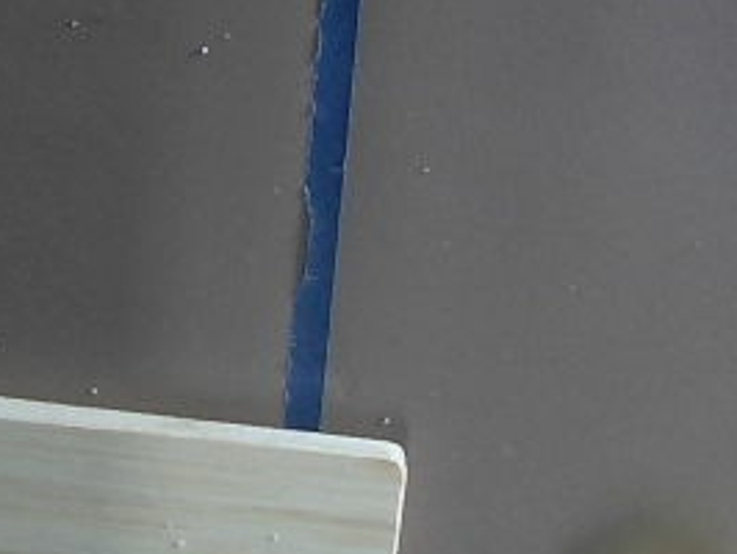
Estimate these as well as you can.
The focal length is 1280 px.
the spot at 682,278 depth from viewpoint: 34.3cm
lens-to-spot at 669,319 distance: 34.5cm
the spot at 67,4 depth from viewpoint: 33.7cm
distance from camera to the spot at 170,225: 34.5cm
